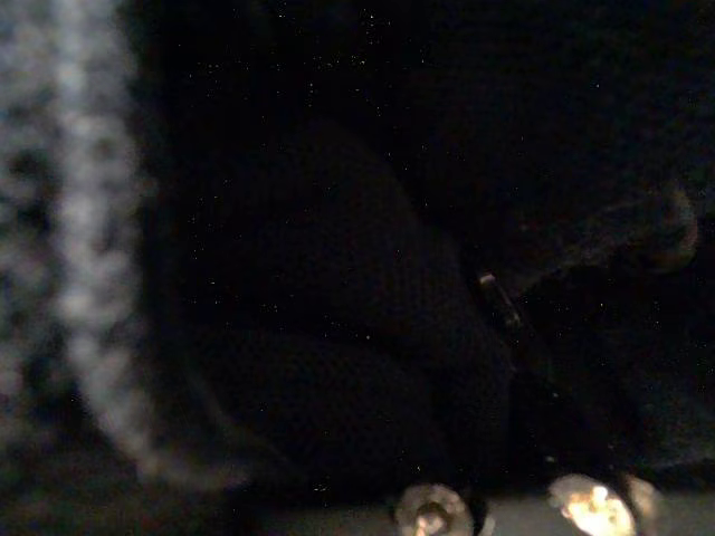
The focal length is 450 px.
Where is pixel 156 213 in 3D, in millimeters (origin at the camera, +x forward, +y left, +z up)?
(39, 17, 4)

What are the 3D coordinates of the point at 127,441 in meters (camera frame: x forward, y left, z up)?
(0.049, 0.025, -0.020)

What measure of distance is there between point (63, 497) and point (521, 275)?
7.0 cm

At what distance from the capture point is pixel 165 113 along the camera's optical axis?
0.155 feet

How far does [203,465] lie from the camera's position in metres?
0.055

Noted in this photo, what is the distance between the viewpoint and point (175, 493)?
0.185 feet

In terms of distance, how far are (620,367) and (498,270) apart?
0.030 metres

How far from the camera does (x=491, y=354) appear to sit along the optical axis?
0.210 feet

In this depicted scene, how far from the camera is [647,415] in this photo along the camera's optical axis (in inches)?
3.13

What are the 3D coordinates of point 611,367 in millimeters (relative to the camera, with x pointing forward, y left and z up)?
(82, -46, -19)

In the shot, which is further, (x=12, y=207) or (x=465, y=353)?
(x=465, y=353)

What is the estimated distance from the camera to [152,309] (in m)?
0.041

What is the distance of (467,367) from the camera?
6.2 cm

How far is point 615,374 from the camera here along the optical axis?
8.1cm

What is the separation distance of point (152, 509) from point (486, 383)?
47 millimetres

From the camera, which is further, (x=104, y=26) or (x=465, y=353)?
(x=465, y=353)

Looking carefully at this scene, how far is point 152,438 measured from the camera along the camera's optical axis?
4.9cm

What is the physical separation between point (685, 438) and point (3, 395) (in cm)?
9.6

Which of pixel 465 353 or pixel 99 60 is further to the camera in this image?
pixel 465 353
